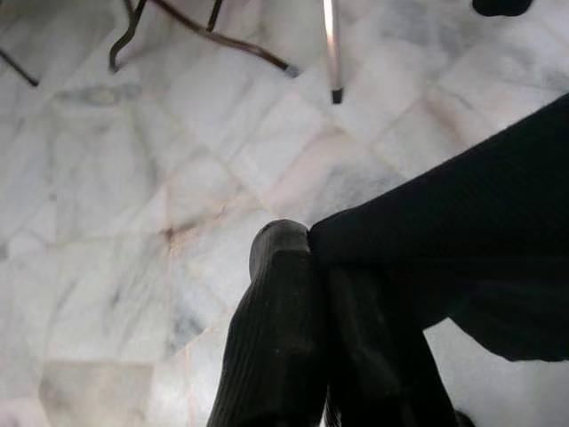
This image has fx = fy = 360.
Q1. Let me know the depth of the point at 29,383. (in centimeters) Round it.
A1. ~92 cm.

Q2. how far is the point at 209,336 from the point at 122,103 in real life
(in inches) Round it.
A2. ~29 in.

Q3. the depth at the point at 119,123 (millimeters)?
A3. ~1055 mm.

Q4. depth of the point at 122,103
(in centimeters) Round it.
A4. ~108 cm.

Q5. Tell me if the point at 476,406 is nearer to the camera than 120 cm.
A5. Yep.

